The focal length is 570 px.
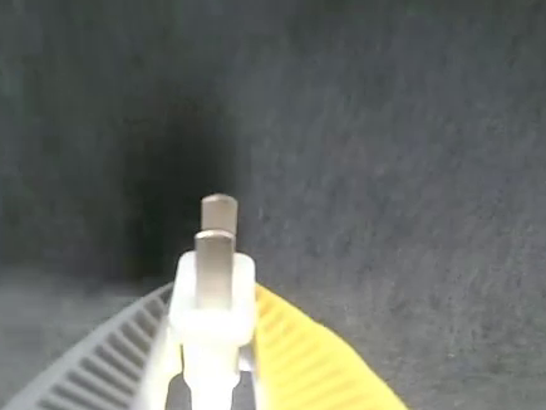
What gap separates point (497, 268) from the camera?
0.162 m

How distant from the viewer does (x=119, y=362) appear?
9.8 centimetres

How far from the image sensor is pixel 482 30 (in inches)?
5.02

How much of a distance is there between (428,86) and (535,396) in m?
0.120

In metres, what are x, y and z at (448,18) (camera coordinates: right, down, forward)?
(0.037, -0.039, 0.124)

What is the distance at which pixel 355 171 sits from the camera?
0.435ft

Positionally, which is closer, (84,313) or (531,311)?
(84,313)

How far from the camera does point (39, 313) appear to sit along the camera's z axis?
0.400 ft

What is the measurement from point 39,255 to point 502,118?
11.0cm

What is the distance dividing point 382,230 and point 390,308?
0.025 meters

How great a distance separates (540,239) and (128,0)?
0.407ft

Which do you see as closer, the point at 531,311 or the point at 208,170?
the point at 208,170

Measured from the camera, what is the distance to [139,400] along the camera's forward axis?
0.300 feet

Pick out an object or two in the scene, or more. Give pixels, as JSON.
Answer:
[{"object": "two-prong plug", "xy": [211, 272]}]

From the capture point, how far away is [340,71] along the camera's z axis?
121 mm

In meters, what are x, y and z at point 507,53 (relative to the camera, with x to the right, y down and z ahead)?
(0.052, -0.034, 0.132)

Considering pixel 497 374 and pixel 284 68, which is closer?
pixel 284 68

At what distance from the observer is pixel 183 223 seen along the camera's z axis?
12.5cm
